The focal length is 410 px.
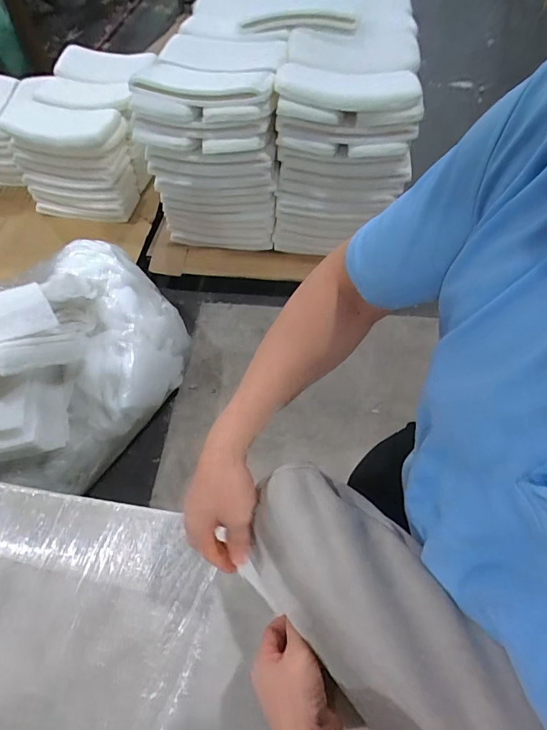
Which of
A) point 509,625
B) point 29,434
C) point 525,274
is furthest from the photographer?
point 29,434

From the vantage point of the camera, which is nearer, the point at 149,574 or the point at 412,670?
the point at 412,670

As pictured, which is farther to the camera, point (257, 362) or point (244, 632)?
point (244, 632)

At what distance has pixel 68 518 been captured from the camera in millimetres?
632

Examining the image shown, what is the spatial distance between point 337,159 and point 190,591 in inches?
51.75

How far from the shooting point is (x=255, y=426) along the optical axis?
0.436 meters

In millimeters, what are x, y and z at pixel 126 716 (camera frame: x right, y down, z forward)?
(-174, 415, 501)

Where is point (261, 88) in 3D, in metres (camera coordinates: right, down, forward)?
(-0.037, -0.859, 1.259)

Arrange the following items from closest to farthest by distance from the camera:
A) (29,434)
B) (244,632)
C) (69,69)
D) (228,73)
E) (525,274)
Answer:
(525,274) < (244,632) < (29,434) < (228,73) < (69,69)

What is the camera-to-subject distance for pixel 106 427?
1.238m

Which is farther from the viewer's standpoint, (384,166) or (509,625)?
(384,166)

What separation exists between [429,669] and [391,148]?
1354 millimetres

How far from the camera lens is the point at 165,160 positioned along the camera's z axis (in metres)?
1.433

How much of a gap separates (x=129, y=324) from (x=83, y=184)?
88.2 cm

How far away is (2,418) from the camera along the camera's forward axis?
1.058 meters

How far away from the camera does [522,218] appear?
0.765 ft

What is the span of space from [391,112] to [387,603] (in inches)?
51.91

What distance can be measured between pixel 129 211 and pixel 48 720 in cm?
181.8

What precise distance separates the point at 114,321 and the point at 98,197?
0.835 meters

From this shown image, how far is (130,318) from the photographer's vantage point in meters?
1.336

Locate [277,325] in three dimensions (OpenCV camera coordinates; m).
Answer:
(0.004, -0.041, 0.433)

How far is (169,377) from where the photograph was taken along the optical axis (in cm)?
142.9

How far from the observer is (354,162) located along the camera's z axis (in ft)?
4.444
